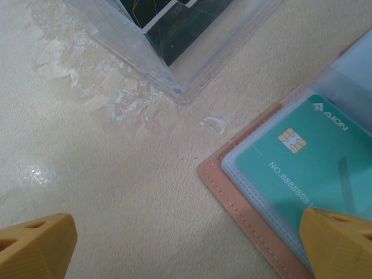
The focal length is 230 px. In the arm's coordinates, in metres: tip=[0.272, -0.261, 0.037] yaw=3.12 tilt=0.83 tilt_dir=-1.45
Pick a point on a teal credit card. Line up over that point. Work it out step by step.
Teal credit card: at (305, 169)
Going straight down, the gripper lands at: (192, 221)
Gap right in the picture: about 0.054 m
Gap up in the picture: about 0.022 m
Picture right, in the arm's axes = (cos(yaw), sin(yaw)) = (cos(3.12), sin(3.12)) = (-1.000, 0.022)
Picture up, in the arm's axes = (-sin(yaw), cos(yaw)) = (-0.022, -1.000)
Move = gap right * picture right + gap up * picture up = 0.054 * (-1.000, 0.022) + 0.022 * (-0.022, -1.000) = (-0.054, -0.021) m
Goal = tip + move = (0.272, -0.261) + (-0.054, -0.021) = (0.218, -0.282) m
Distance to move = sqrt((-0.054)^2 + (-0.021)^2) = 0.058 m
Lined up before moving (within 0.02 m)? 0.058 >= 0.02, so no
